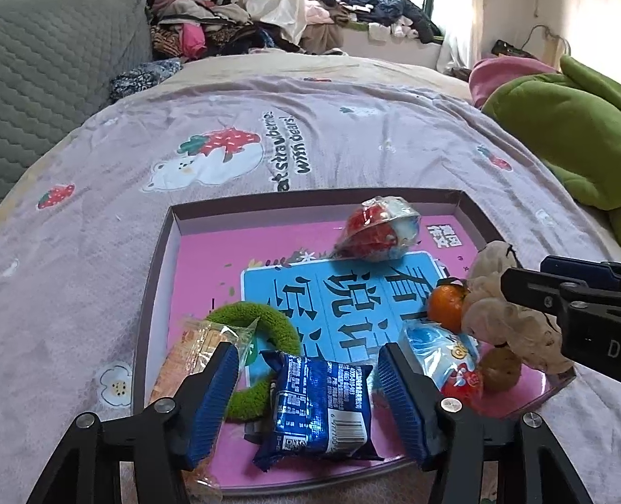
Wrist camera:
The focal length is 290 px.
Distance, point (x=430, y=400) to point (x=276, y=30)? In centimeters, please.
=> I'd say 217.6 centimeters.
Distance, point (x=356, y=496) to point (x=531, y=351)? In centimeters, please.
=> I'd say 13.1 centimeters.
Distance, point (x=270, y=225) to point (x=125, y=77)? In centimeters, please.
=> I'd say 104.1 centimeters.
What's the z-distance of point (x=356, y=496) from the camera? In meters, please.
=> Somewhere near 0.116 meters.
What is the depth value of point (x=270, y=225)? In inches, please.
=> 10.4 inches from the camera.
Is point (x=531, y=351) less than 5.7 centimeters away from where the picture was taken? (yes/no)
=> no
